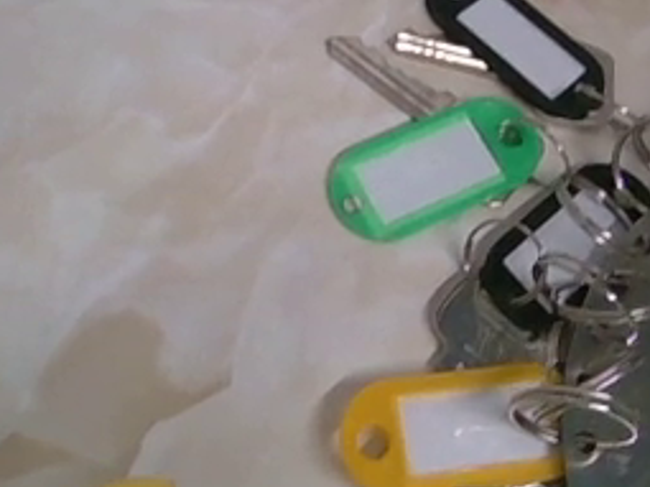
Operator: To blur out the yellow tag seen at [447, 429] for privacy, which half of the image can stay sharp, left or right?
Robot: left
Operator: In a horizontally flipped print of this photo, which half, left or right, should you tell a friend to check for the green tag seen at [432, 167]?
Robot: left
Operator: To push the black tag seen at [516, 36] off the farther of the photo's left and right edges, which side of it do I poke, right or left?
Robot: right
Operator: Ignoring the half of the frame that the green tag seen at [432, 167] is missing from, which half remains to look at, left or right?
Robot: right
